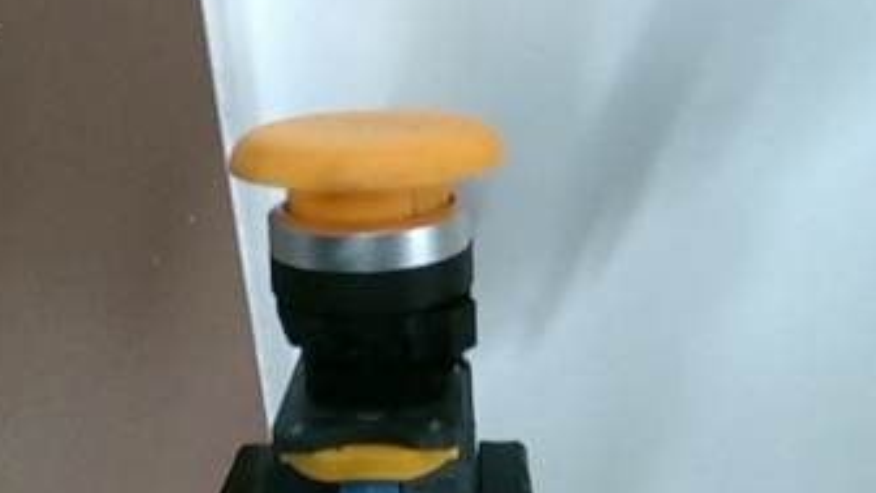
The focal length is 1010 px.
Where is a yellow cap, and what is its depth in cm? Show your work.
Position in the image: (355, 170)
Endpoints: (233, 170), (486, 170)
Span in pixels = 486 − 233 = 253 px
Actual span ≈ 3.7 cm
Depth = focal length × actual span ÷ span in pixels = 1010 × 3.7 ÷ 253 = 14.8 cm
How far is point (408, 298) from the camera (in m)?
0.14
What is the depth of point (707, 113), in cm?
28.7
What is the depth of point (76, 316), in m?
0.40
